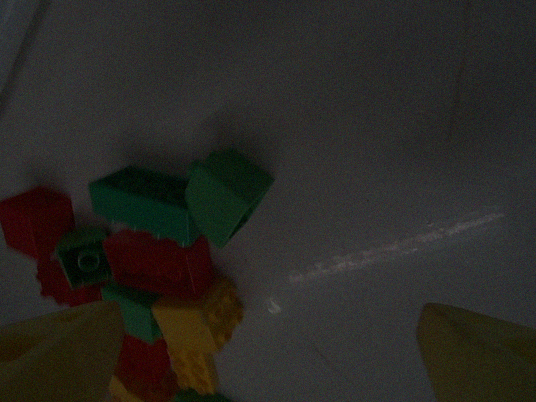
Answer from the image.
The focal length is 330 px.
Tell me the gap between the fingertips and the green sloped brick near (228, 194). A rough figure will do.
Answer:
Looks like 6 cm.
